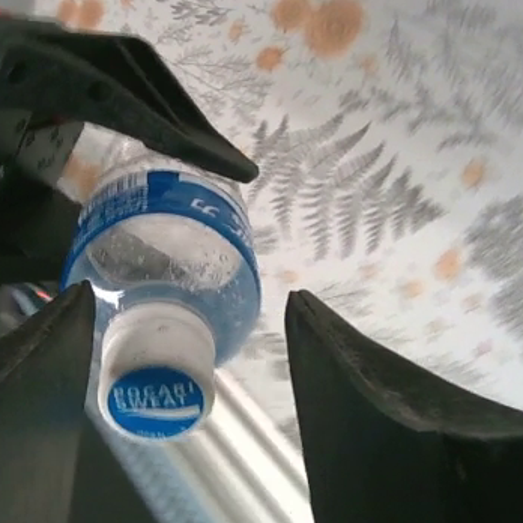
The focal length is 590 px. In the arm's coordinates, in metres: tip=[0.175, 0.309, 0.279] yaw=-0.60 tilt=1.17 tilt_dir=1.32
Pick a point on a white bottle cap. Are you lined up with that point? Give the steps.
White bottle cap: at (155, 389)
Where the gripper would land, going straight down: (473, 317)
Error right in the image ≈ -0.008 m
Error up in the image ≈ -0.022 m
Image right, in the arm's axes = (cos(yaw), sin(yaw)) = (cos(-0.60), sin(-0.60)) = (0.825, -0.565)
Image up, in the arm's axes = (-sin(yaw), cos(yaw)) = (0.565, 0.825)
Move = error right · image right + error up · image up = -0.008 · (0.825, -0.565) + (-0.022) · (0.565, 0.825) = (-0.019, -0.014) m
Goal = tip + move = (0.175, 0.309) + (-0.019, -0.014) = (0.156, 0.295) m
Length of the move = √((-0.019)² + (-0.014)²) = 0.024 m
Lined up (within 0.02 m)? 0.024 ≥ 0.02, so no
